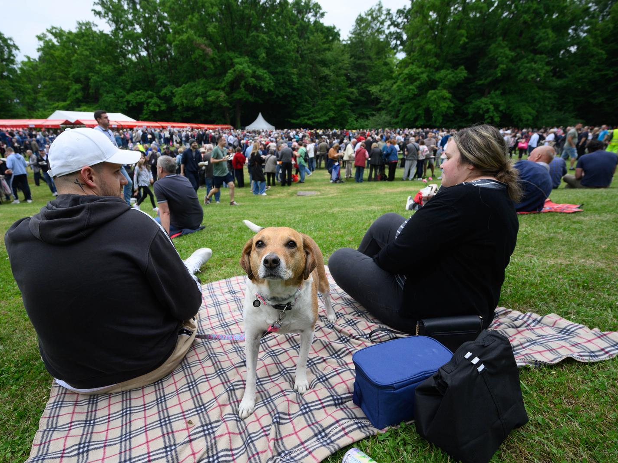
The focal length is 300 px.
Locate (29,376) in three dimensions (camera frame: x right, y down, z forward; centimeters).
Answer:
(-248, 129, 257)

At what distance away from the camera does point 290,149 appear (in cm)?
1622

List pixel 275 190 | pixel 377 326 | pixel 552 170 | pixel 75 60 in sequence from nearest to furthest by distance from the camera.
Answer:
pixel 377 326 < pixel 552 170 < pixel 275 190 < pixel 75 60

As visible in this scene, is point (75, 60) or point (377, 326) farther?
point (75, 60)

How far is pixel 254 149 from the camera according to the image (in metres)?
13.8

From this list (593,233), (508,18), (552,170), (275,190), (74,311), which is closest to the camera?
(74,311)

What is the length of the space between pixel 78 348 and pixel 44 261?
0.62 m

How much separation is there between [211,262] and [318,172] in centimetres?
1812

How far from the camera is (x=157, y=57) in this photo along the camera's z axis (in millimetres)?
51963

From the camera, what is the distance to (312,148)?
69.5ft

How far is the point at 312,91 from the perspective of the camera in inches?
2159

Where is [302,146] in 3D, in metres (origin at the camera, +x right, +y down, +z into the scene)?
(-0.49, -5.90, 20.97)

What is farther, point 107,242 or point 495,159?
point 495,159

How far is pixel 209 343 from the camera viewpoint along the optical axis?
120 inches

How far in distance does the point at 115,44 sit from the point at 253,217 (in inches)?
2423

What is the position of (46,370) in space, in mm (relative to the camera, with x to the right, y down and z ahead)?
(-2385, 1261, 2638)

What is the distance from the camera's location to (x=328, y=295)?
3281mm

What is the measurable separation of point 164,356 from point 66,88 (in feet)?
236

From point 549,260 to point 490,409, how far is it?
3872 millimetres

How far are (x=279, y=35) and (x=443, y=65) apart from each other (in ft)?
90.4

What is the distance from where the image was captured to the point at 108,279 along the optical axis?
1834 mm

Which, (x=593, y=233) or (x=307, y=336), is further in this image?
(x=593, y=233)

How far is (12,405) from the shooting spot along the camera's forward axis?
2271 millimetres
